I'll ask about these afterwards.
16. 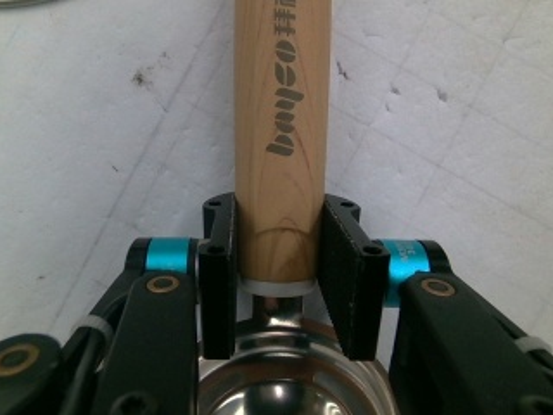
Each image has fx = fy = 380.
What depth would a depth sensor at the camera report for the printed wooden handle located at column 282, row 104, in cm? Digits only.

7.8

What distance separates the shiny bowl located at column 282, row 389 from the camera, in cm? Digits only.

9.1

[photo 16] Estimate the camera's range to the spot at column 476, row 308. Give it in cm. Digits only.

6.4

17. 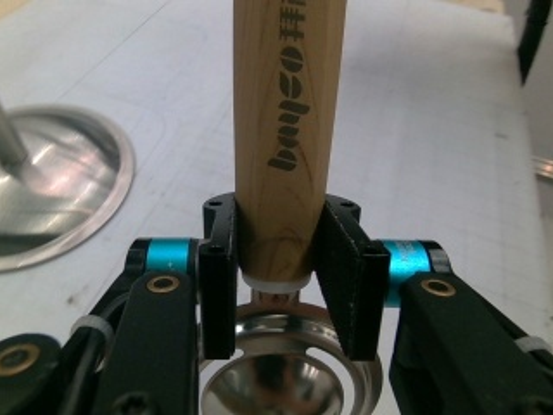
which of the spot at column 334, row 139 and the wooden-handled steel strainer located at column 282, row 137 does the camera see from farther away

spot at column 334, row 139

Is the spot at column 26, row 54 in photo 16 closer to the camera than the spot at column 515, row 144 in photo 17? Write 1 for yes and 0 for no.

1

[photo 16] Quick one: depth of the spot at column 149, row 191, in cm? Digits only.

10.9

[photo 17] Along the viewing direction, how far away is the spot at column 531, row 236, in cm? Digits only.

26.9

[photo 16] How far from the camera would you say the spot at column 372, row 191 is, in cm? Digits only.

11.5

